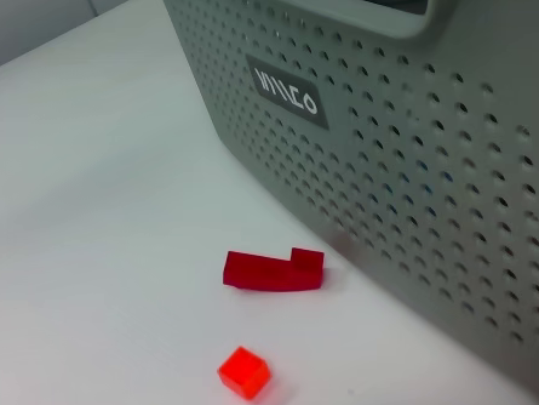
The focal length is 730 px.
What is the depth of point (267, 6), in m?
0.28
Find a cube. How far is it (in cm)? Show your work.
Pixel: (245, 372)
Endpoints: (229, 357), (262, 389)
Span in the image = √((262 − 229)² + (389 − 357)²) = 46 px
Real span ≈ 1.9 cm
Distance = focal length × real span / span in the image = 730 × 1.9 / 46 = 30.2 cm
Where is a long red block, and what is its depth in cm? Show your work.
Pixel: (273, 271)
Endpoints: (224, 269), (324, 269)
Span in the image = 324 − 224 = 100 px
Real span ≈ 4.8 cm
Distance = focal length × real span / span in the image = 730 × 4.8 / 100 = 35.0 cm
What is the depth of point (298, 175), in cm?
34.5
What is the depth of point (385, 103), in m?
0.24
